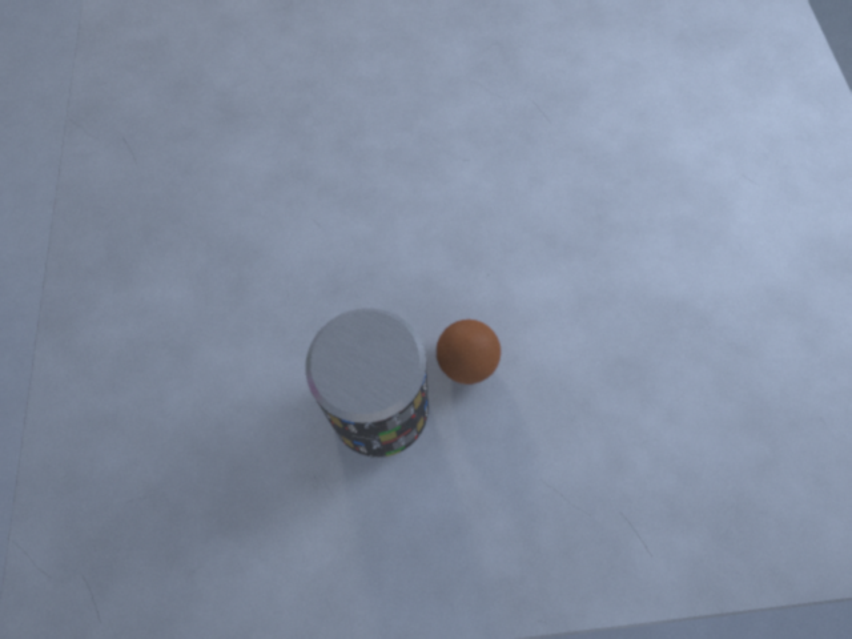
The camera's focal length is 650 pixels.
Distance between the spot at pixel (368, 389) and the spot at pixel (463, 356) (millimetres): 98
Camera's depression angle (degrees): 67
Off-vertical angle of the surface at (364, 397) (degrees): 90
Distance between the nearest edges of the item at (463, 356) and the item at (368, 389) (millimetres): 15
